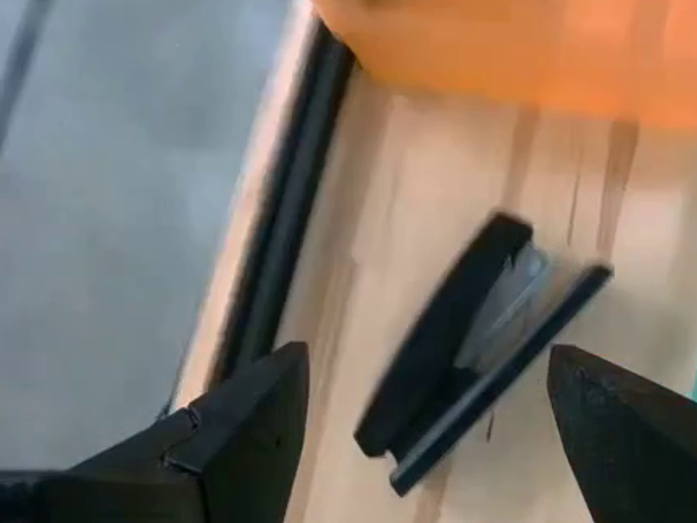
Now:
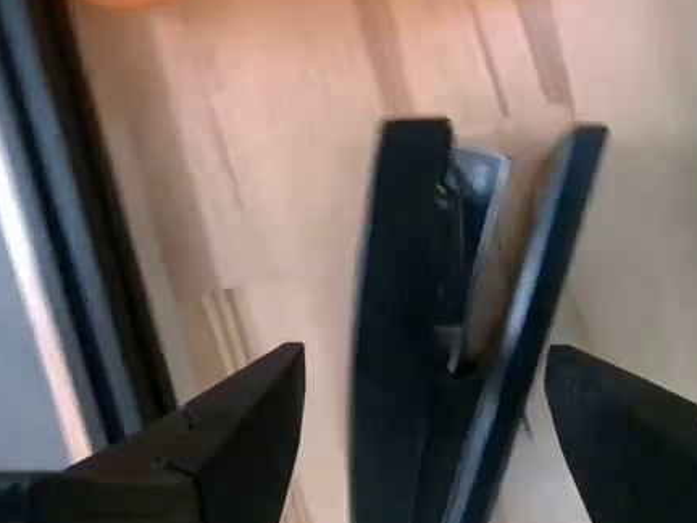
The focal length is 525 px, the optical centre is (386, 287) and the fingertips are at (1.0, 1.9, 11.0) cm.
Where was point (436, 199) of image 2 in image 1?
[504, 263]
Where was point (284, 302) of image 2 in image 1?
[383, 286]
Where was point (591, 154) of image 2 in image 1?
[597, 281]
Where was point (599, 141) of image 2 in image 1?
[605, 276]
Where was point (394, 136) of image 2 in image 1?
[499, 222]
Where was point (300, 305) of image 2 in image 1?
[392, 293]
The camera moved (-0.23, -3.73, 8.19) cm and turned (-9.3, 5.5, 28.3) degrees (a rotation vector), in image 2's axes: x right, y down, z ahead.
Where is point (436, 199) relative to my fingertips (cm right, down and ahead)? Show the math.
Same point in image 1: (504, 263)
Lens distortion: small
Corrected for the turn = (504, 263) rotated by (9.3, -5.5, -28.3) degrees = (410, 138)
Shift in y = 138 - 199 = -61 px
Pixels from centre = 138 - 287 = -149 px
Depth = (focal length * move down - pixels from centre * move ahead) / shift = (525 * (-3.73) - (-149) * 8.19) / (-61) = (-1958.25 - (-1220.31)) / (-61) = -737.94 / (-61) = 12.1 cm
Right of the camera = (x - centre x) * depth / focal length = (436 - 386) * 12.1 / 525 = 1.2 cm
Down from the camera = (y - centre y) * depth / focal length = (199 - 287) * 12.1 / 525 = -2.0 cm
Offset = (right, down, depth) - fingertips = (1.2, -2.0, 12.1) - (1.0, 1.9, 11.0) = (0.2, -3.9, 1.1) cm
Is that point where the fingertips would close? no
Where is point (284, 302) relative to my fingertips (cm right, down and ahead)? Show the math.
Same point in image 1: (383, 286)
Lens distortion: small
Corrected for the turn = (383, 286) rotated by (9.3, -5.5, -28.3) degrees = (313, 217)
Shift in y = 217 - 302 = -85 px
Pixels from centre = 217 - 287 = -70 px
Depth = (focal length * move down - pixels from centre * move ahead) / shift = (525 * (-3.73) - (-70) * 8.19) / (-85) = (-1958.25 - (-573.3)) / (-85) = -1384.95 / (-85) = 16.3 cm
Right of the camera = (x - centre x) * depth / focal length = (284 - 386) * 16.3 / 525 = -3.2 cm
Down from the camera = (y - centre y) * depth / focal length = (302 - 287) * 16.3 / 525 = 0.5 cm
Offset = (right, down, depth) - fingertips = (-3.2, 0.5, 16.3) - (1.0, 1.9, 11.0) = (-4.2, -1.4, 5.3) cm
Is that point where the fingertips would close? no
